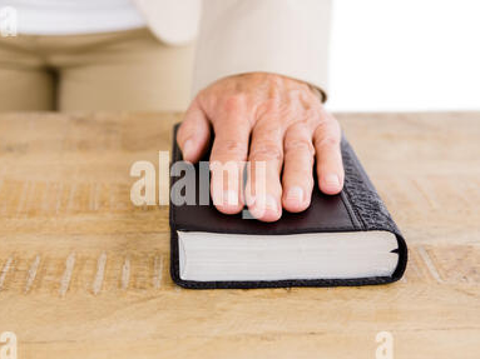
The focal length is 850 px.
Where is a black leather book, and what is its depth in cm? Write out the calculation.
Position in the image: (290, 240)
Opposite edges: (172, 240), (402, 238)
Apparent size = sqrt((402 - 172)^2 + (240 - 238)^2) = 230 px
Actual size ≈ 14.5 cm
Depth = focal length * actual size / apparent size = 850 * 14.5 / 230 = 53.6 cm
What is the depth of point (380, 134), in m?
0.758
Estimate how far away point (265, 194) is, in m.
0.543
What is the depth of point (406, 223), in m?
0.606
